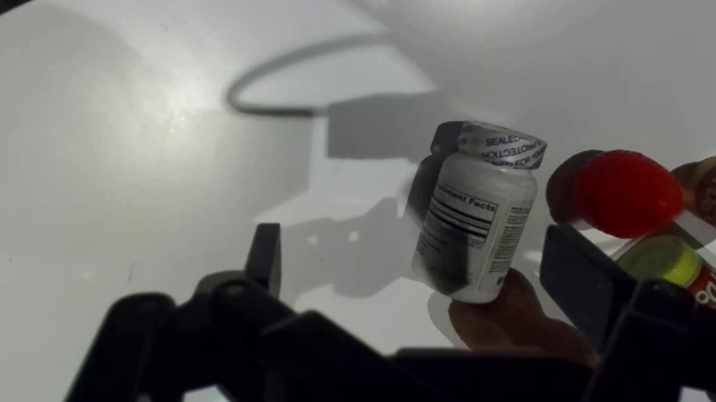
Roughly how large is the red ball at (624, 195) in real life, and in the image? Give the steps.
Actual size: about 4.1 cm
Opposite edges: (596, 227), (656, 162)
Size in the image = sqrt((656 - 596)^2 + (227 - 162)^2) = 88 px
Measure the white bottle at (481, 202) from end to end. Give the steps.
Actual size: about 8.5 cm
Opposite edges: (450, 296), (506, 128)
Size in the image = sqrt((506 - 450)^2 + (296 - 128)^2) = 177 px
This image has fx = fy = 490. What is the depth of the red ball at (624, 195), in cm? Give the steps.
Distance from the camera = focal length * actual size / size in the image = 490 * 4.1 / 88 = 22.8 cm
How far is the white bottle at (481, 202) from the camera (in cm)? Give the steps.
Distance from the camera = focal length * actual size / size in the image = 490 * 8.5 / 177 = 23.5 cm
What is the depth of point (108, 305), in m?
0.286
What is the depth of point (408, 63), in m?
0.250
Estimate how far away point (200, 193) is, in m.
0.268
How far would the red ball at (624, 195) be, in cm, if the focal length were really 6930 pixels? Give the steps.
Distance from the camera = focal length * actual size / size in the image = 6930 * 4.1 / 88 = 322.9 cm
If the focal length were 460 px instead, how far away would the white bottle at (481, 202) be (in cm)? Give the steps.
Distance from the camera = focal length * actual size / size in the image = 460 * 8.5 / 177 = 22.1 cm
